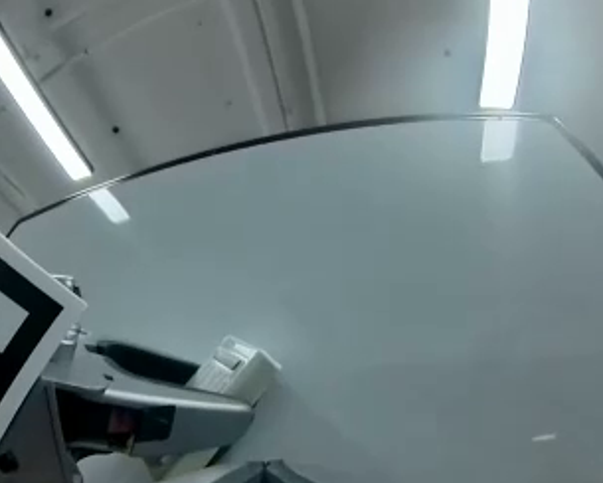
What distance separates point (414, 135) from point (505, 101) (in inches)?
59.27

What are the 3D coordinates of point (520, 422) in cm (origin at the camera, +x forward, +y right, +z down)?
(14.9, 14.8, 10.9)

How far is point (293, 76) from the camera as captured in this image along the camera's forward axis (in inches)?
78.33

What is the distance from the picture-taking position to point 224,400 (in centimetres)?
14.3

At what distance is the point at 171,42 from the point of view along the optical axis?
184.8cm

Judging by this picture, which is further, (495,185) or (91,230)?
(91,230)

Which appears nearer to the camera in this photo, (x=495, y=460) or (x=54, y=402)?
(x=54, y=402)

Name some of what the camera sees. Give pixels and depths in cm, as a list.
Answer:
- eraser (242,371): 16.7 cm

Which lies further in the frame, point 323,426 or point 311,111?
point 311,111

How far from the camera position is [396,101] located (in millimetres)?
2237

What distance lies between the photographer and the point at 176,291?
0.295m

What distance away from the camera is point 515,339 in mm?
190

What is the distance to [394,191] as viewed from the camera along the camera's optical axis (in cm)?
33.7

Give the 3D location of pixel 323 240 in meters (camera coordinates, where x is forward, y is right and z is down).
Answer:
(0.302, 0.022, -0.001)

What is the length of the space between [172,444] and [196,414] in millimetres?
19

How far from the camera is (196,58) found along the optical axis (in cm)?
194.6

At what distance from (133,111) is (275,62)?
1151 mm

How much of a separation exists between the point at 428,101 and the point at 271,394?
2.564 m
